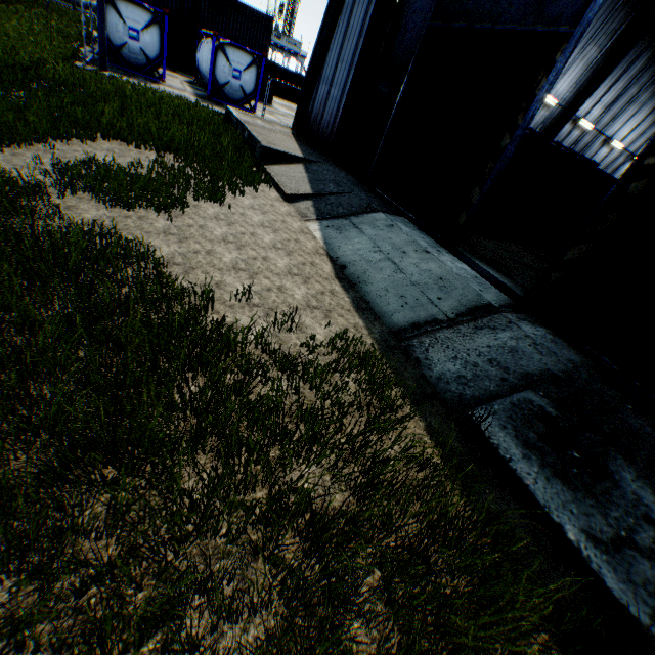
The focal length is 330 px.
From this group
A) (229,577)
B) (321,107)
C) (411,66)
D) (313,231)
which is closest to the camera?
(229,577)

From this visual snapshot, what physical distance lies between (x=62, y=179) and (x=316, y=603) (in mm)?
7129

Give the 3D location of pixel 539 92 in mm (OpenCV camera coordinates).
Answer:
(4169, -4611, 6430)

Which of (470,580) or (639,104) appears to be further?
(639,104)

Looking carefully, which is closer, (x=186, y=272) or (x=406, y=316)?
(x=186, y=272)

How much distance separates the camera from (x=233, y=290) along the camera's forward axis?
496 centimetres

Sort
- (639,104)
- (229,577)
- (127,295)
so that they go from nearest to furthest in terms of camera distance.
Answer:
(229,577) → (127,295) → (639,104)

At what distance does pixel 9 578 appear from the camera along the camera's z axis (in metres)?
1.90

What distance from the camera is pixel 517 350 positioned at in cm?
534

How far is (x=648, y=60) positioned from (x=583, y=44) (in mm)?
5886

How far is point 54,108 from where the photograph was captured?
318 inches

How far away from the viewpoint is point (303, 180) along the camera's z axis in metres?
10.3

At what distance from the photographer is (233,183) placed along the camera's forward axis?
325 inches

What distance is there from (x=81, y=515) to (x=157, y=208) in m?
5.65

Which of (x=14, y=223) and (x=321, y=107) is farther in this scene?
(x=321, y=107)

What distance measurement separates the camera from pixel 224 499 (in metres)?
2.48

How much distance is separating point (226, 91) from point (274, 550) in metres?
23.9

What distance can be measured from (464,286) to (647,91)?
2794 centimetres

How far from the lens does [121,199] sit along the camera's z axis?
19.3 feet

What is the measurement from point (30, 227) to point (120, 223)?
1306 millimetres

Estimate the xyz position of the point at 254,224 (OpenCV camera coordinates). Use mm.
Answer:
(-1609, -2261, 7199)

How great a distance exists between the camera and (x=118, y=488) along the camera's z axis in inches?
82.2

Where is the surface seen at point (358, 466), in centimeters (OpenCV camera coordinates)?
(30, 135, 319)
